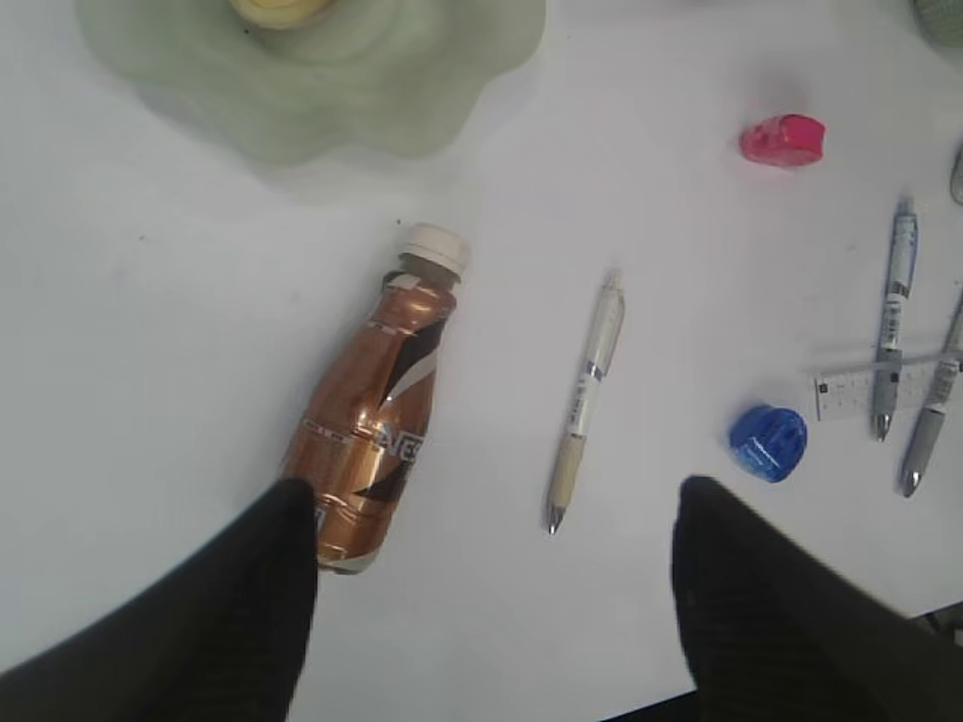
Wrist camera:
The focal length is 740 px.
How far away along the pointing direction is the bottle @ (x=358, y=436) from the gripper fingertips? Looks like 18.7 cm.
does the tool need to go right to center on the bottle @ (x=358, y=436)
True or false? false
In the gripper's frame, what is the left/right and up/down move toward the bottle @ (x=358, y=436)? It's 5.8 cm left and 8.6 cm down in the gripper's frame.
